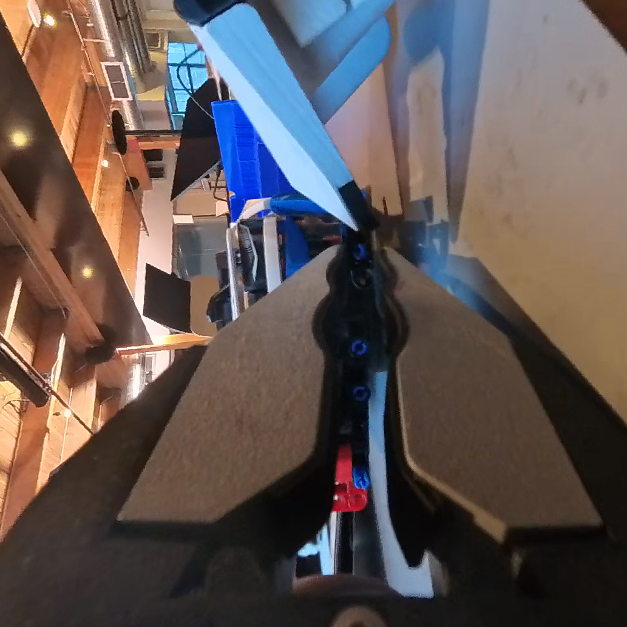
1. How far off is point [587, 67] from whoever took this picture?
About 0.077 metres.
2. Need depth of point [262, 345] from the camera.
About 0.096 metres.
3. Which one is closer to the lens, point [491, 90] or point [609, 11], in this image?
Point [609, 11].
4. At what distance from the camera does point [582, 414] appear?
About 0.076 metres.
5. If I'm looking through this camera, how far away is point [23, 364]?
About 5.003 metres.
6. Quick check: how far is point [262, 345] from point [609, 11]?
About 0.083 metres.
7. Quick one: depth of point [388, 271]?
About 0.117 metres.
